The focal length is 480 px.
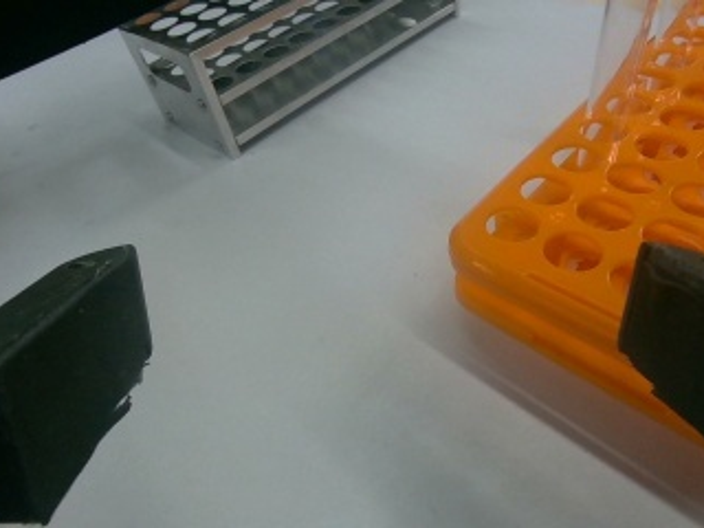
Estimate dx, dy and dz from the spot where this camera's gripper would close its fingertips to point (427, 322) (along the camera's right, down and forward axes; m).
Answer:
(0.025, 0.017, 0.094)

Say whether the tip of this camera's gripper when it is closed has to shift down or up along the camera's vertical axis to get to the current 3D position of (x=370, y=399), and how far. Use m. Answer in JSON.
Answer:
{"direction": "down", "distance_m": 0.044}

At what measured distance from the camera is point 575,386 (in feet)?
0.578

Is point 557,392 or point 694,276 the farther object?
point 557,392

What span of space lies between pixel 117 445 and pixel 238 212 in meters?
0.140

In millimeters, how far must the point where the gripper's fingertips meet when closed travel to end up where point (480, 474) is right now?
87

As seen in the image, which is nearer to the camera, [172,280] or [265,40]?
[172,280]

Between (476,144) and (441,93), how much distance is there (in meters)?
0.066

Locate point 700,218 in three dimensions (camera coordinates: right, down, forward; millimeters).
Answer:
(115, -15, 157)

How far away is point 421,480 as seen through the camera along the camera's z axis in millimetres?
163

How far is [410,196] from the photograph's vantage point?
0.263 m

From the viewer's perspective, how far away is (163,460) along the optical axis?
7.19 inches

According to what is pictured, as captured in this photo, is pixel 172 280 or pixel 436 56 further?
pixel 436 56

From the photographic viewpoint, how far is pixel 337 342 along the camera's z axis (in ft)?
0.679

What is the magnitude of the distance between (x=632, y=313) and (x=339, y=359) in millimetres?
133

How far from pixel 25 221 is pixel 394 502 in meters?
0.298

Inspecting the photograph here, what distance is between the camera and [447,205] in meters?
0.254

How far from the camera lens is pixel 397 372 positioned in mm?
193

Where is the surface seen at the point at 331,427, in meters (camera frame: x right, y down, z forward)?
(-0.008, 0.062, 0.181)

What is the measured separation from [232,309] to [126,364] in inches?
6.03

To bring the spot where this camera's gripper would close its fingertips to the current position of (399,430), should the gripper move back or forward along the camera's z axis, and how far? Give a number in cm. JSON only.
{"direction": "forward", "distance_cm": 6.4}

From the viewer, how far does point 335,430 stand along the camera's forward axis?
0.591 feet

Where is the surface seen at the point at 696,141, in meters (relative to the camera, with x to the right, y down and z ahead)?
(0.131, -0.047, 0.182)

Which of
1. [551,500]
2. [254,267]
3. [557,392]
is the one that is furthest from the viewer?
[254,267]

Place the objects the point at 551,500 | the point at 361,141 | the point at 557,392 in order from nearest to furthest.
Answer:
the point at 551,500 < the point at 557,392 < the point at 361,141

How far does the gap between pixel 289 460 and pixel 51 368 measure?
128mm

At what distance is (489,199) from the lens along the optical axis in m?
0.181
